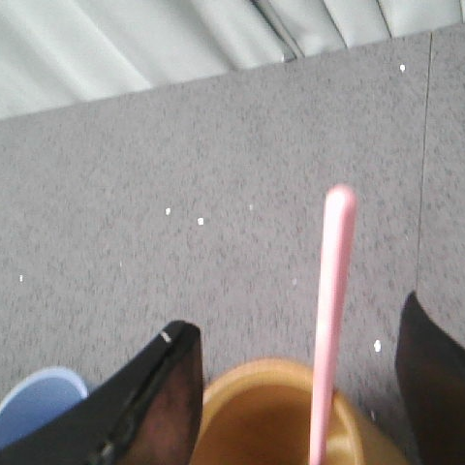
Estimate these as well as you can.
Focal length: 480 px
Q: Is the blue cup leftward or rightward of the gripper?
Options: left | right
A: left
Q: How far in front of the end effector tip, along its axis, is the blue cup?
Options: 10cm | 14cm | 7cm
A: 14cm
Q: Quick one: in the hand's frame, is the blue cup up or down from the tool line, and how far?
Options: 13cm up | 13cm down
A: 13cm down
